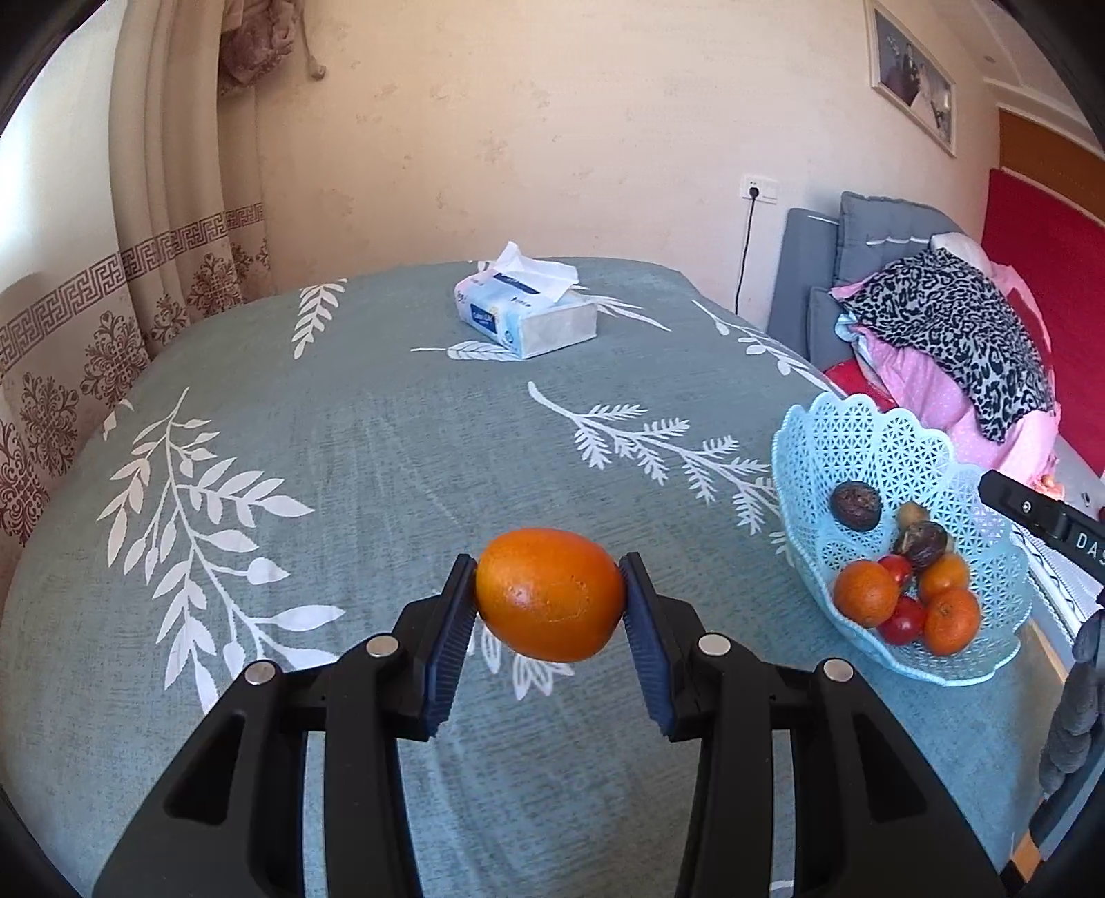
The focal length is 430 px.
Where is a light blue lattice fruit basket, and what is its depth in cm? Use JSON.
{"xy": [830, 444], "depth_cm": 25.0}
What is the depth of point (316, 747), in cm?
13.3
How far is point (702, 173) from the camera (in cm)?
106.4
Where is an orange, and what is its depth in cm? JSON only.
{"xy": [550, 593], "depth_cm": 9.8}
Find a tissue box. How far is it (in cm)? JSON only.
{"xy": [496, 304], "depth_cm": 37.4}
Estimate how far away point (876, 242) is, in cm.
106.4
